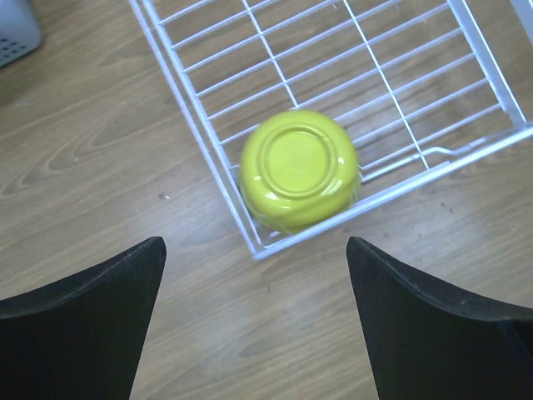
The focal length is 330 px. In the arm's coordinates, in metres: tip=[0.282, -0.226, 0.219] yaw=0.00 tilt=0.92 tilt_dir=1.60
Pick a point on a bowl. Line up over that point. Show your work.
Bowl: at (298, 179)
Spot straight below the gripper: (270, 229)
Error right in the image ~ 0.026 m
Error up in the image ~ 0.042 m
Image right, in the arm's axes = (cos(yaw), sin(yaw)) = (cos(0.00), sin(0.00)) = (1.000, 0.000)
Image up, in the arm's axes = (-sin(yaw), cos(yaw)) = (0.000, 1.000)
Move = error right * image right + error up * image up = 0.026 * (1.000, 0.000) + 0.042 * (0.000, 1.000) = (0.026, 0.042) m
Goal = tip + move = (0.282, -0.226) + (0.026, 0.042) = (0.308, -0.184) m
Distance to move = sqrt(0.026**2 + 0.042**2) = 0.049 m
Lined up before moving (within 0.02 m)? 0.049 >= 0.02, so no
